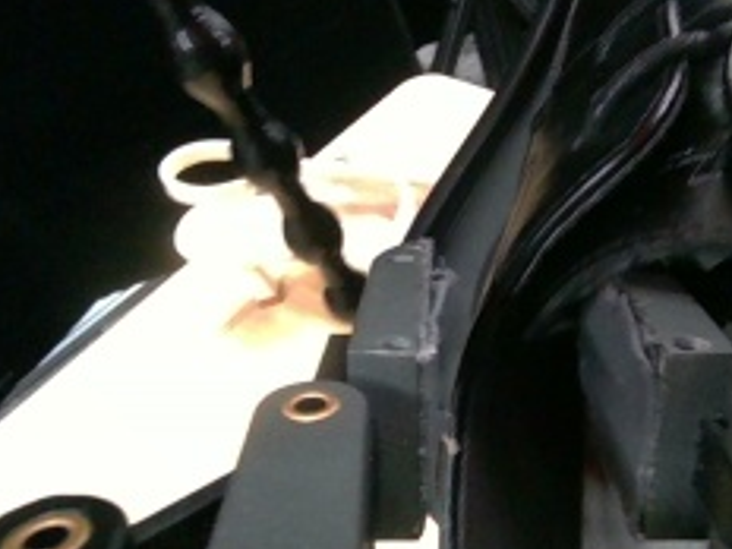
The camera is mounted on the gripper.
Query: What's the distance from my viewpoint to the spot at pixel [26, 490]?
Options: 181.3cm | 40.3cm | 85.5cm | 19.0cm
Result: 40.3cm
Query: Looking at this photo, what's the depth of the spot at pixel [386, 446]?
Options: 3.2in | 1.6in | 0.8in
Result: 3.2in
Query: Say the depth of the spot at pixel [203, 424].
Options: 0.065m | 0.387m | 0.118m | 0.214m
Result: 0.387m
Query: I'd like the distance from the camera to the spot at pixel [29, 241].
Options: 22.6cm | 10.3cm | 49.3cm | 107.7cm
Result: 107.7cm
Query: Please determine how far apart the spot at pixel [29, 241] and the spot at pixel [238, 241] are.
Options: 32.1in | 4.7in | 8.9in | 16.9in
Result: 32.1in
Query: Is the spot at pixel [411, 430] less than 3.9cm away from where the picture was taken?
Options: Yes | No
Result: No
